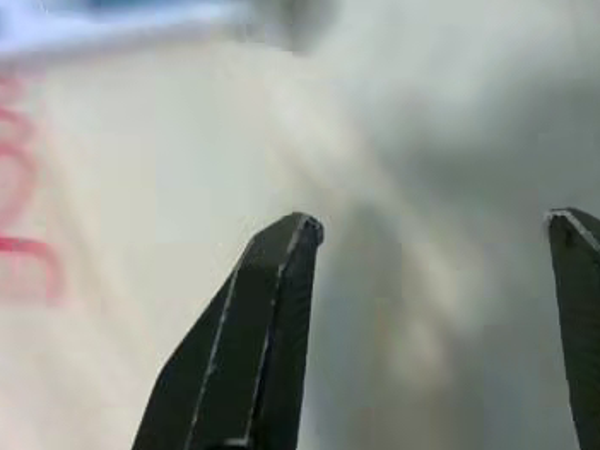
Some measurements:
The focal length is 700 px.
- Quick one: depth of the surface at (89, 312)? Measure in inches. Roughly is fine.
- Roughly 6 in from the viewpoint.
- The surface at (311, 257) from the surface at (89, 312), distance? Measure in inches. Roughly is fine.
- Straight line: 2 in.
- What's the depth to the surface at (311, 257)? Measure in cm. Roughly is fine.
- Approximately 11 cm.
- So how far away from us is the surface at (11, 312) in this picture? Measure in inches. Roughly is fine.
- Its depth is about 6 in.
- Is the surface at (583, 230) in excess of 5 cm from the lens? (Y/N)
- Y
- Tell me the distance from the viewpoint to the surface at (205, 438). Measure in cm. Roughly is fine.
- About 7 cm from the camera.
